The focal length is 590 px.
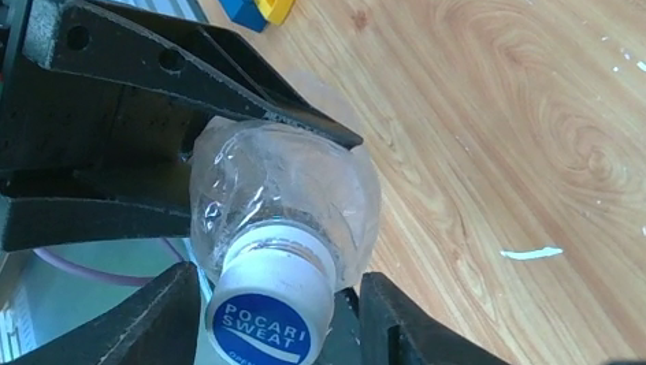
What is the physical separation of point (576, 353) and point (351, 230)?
0.17m

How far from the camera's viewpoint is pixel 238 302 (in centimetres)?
13.8

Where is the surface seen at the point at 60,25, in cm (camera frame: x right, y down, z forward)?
(-7.6, -4.5, 16.8)

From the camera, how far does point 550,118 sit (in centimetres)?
31.9

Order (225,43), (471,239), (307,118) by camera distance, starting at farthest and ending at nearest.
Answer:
(471,239) > (225,43) > (307,118)

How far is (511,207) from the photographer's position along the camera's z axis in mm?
326

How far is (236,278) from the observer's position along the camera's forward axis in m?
0.14

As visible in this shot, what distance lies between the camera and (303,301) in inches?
5.45

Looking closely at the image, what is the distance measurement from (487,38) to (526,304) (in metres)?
0.15

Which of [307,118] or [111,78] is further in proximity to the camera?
[307,118]

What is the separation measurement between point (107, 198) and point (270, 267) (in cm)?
9.2

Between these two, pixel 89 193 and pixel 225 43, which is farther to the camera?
pixel 225 43

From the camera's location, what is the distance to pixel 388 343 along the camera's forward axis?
9.6 centimetres

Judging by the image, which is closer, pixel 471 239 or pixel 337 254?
pixel 337 254

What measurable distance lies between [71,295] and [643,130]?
62.1 centimetres

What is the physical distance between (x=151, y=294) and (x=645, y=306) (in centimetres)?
24.3

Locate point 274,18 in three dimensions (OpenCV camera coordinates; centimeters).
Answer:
(-4.0, -13.3, 48.1)

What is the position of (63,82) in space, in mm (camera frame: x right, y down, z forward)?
(-86, -33, 193)

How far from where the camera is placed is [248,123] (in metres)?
0.21

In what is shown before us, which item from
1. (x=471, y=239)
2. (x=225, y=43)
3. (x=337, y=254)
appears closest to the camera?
(x=337, y=254)

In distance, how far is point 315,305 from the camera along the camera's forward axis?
0.461ft

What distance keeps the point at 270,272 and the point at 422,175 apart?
242mm

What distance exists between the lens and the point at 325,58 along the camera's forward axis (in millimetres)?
446
